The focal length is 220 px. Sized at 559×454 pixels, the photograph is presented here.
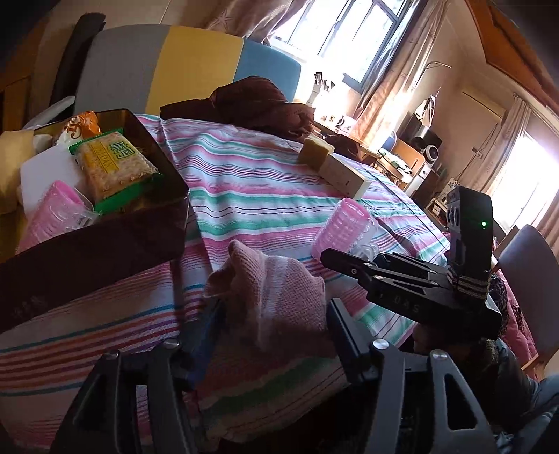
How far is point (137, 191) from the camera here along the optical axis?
125 mm

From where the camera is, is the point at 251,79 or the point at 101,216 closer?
the point at 101,216

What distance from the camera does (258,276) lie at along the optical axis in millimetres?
115

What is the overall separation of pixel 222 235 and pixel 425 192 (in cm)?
303.1

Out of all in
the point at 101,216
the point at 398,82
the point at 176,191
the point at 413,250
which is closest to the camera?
the point at 101,216

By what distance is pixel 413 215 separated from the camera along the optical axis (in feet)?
1.879

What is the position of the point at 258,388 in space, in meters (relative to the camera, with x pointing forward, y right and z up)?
(0.117, -0.011, -0.094)

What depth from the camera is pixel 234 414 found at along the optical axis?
10.1 cm

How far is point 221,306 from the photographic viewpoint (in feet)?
0.352

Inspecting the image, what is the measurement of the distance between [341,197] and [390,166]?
169.8 cm

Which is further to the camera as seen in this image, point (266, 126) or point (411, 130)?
point (411, 130)

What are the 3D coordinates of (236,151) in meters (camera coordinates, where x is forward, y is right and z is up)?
(0.349, -0.068, 0.164)

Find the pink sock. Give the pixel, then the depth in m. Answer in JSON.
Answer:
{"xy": [276, 297], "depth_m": 0.114}

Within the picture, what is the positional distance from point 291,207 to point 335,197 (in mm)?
138

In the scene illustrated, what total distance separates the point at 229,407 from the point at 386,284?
0.132 meters

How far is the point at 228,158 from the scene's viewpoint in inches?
12.31

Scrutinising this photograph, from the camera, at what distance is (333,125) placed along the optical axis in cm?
136.9

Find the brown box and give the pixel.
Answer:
(87, 258)

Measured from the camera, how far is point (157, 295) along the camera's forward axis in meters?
0.126
